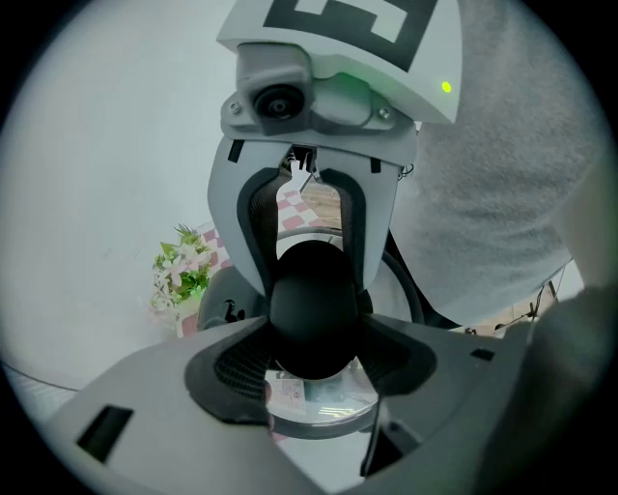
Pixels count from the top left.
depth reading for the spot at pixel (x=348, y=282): 0.09 metres
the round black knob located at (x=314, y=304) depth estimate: 0.09 metres
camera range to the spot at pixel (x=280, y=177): 0.09 metres
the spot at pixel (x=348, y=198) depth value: 0.10 metres
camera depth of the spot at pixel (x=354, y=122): 0.06 metres
